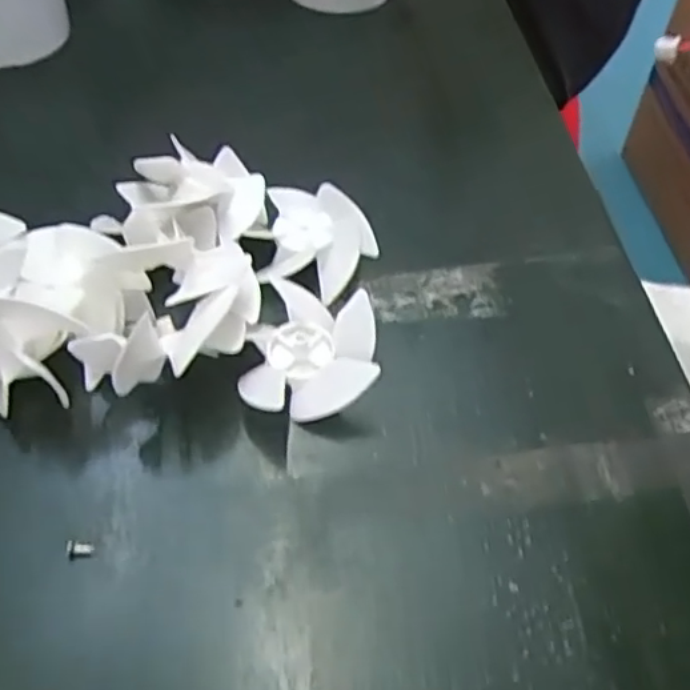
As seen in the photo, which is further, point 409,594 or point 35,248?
point 35,248

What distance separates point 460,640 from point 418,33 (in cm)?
26.7

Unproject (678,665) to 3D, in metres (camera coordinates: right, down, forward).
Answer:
(0.073, 0.069, 0.171)

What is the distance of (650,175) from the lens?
1524mm

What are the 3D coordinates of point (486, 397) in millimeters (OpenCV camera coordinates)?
(39, 14, 211)

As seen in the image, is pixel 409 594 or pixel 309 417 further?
pixel 309 417

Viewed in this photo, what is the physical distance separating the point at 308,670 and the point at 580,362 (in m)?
0.110

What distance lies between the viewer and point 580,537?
18.8 cm

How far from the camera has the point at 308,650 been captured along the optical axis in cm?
17.2

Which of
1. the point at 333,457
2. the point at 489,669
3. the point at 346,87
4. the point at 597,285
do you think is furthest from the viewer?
the point at 346,87

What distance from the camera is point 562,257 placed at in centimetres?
24.5

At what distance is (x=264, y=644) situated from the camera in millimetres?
173

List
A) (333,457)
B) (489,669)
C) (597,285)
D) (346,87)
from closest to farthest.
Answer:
(489,669) → (333,457) → (597,285) → (346,87)

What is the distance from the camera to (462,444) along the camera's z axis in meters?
0.202

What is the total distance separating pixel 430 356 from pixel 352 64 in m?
0.188

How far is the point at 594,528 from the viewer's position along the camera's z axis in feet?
0.620

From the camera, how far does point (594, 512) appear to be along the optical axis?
191mm

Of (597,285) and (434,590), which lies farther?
(597,285)

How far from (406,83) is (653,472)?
23.1cm

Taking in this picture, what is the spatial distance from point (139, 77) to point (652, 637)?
0.297m

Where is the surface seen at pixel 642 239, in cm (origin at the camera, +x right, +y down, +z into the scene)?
(62.1, -22.1, 156.8)

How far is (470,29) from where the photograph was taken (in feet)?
1.125

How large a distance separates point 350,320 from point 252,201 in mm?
53
